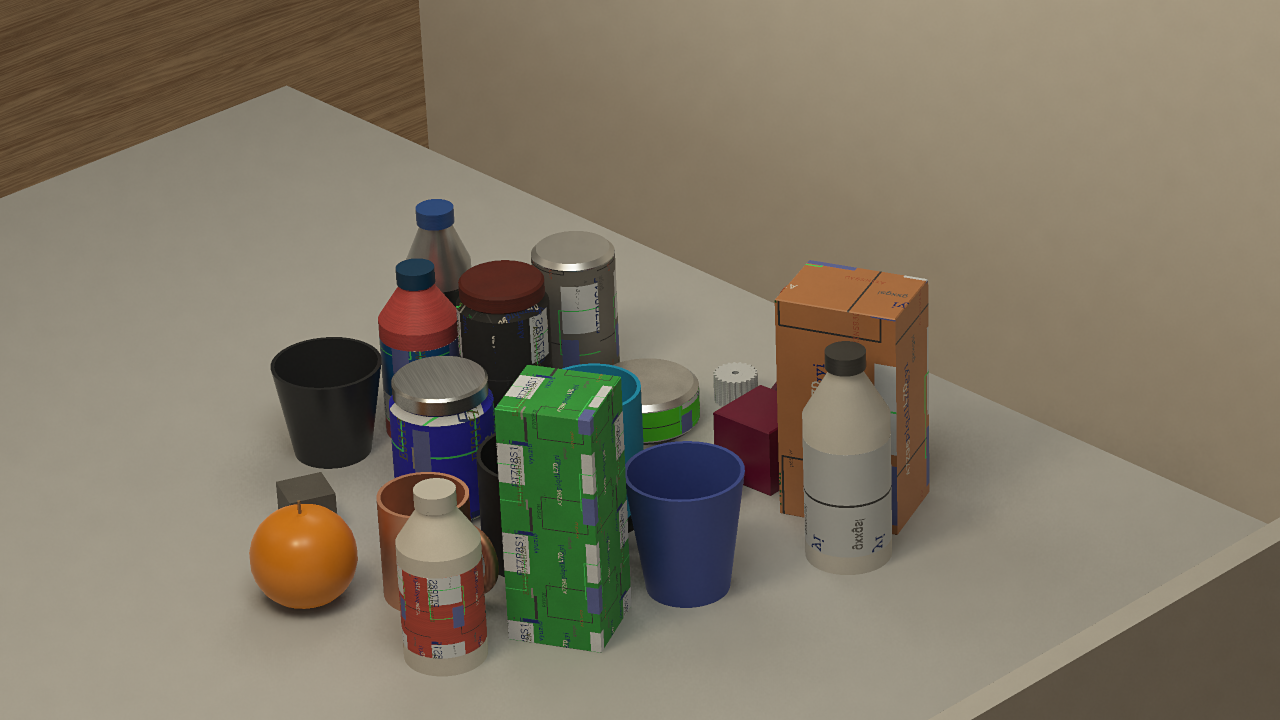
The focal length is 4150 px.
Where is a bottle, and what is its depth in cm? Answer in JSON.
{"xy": [847, 468], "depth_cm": 300.0}
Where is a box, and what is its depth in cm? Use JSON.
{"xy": [563, 507], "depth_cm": 291.2}
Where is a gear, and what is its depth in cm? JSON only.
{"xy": [733, 381], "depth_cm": 326.2}
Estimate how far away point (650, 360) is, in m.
3.273
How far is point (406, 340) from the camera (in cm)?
319.3
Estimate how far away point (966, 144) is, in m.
3.445
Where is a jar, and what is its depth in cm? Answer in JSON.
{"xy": [441, 419], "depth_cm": 308.3}
